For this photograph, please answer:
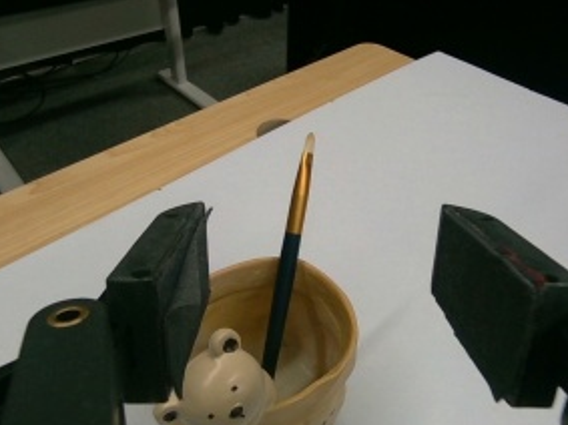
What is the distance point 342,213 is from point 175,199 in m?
0.127

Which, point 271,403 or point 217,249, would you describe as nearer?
point 271,403

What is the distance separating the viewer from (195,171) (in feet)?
1.166

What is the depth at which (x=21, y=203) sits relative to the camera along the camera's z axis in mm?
348

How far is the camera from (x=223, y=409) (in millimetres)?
128

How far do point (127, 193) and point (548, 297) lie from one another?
34.2 centimetres

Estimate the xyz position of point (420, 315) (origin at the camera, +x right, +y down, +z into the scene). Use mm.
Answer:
(84, 64, 269)

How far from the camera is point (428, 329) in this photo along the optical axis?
0.262m

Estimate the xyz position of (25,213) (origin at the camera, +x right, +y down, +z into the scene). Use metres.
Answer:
(-0.205, 0.001, 0.341)

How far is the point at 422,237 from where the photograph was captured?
315 mm

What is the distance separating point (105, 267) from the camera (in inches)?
11.15

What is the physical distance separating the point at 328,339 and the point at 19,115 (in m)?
1.779

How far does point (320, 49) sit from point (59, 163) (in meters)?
0.918

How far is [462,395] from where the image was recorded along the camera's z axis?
0.767ft

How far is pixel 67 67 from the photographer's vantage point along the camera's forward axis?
1873mm

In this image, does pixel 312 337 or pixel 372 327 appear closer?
pixel 312 337

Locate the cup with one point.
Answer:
(310, 375)

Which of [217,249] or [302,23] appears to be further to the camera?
[302,23]
